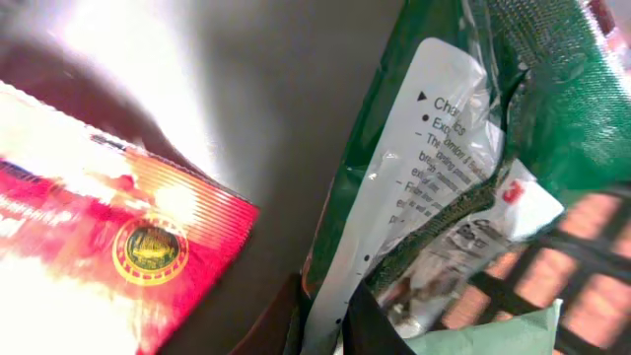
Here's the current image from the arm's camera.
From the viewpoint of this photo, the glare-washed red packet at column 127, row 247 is 0.124 meters away.
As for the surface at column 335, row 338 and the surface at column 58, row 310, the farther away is the surface at column 58, row 310.
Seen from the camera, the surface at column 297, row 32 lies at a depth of 0.139 meters.
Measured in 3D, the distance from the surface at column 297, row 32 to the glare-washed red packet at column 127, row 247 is 0.113 meters.
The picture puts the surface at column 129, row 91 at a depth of 0.127 meters.
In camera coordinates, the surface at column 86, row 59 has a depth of 0.122 meters.
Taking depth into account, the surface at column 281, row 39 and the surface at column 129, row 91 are 0.066 meters apart.
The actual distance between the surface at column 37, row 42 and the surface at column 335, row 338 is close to 0.144 meters.
